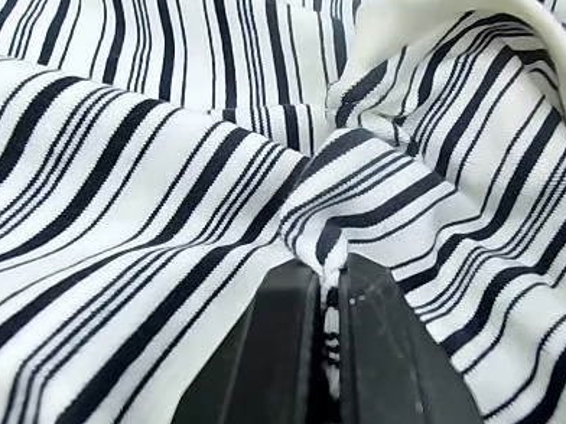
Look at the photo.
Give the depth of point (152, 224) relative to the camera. 0.110 m
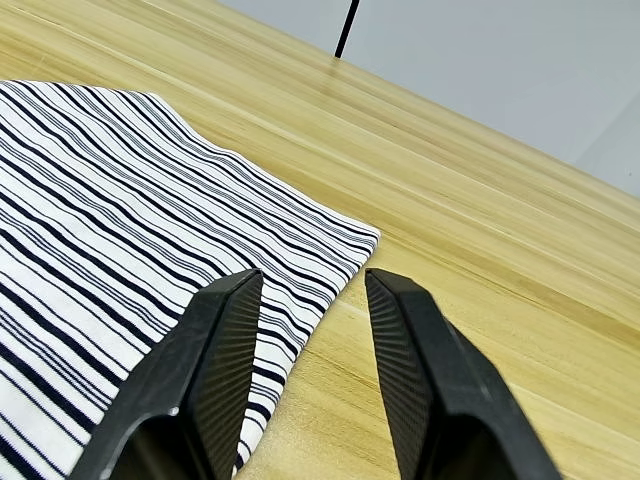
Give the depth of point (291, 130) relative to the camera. 0.365 m
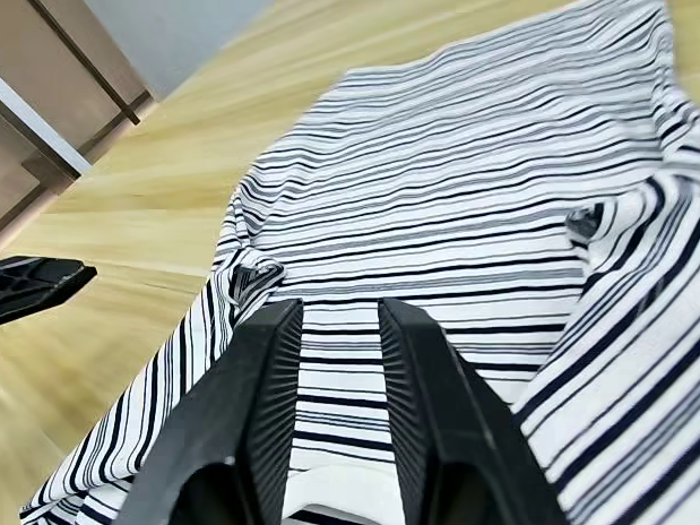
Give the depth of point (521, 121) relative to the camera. 0.238 m
